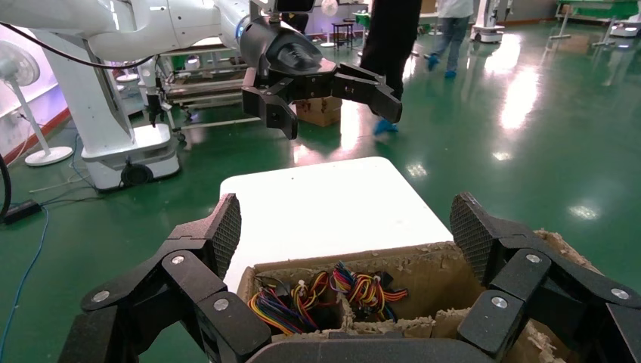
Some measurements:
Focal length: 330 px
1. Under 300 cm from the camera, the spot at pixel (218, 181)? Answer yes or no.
yes
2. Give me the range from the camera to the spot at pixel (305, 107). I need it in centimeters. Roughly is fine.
298 cm
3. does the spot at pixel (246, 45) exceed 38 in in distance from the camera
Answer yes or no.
no
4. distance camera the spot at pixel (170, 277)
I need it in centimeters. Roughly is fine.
9 cm
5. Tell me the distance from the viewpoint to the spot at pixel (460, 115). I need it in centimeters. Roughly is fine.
298 cm
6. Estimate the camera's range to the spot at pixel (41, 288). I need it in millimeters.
1672 mm
